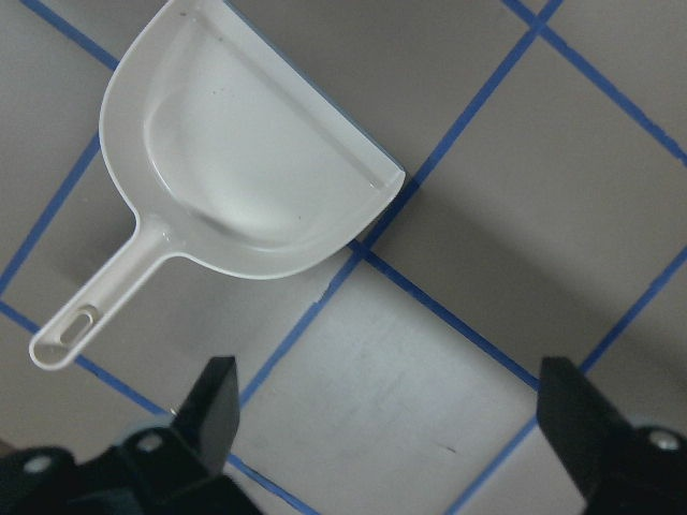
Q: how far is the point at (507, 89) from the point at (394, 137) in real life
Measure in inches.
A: My estimate is 4.2 inches.
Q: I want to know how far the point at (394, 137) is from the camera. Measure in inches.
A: Around 17.0 inches.
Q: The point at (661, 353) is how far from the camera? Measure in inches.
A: I'd estimate 17.9 inches.
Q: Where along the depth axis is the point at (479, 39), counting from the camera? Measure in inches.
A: That's 16.8 inches.
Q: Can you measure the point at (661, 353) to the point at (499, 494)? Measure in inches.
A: About 7.8 inches apart.
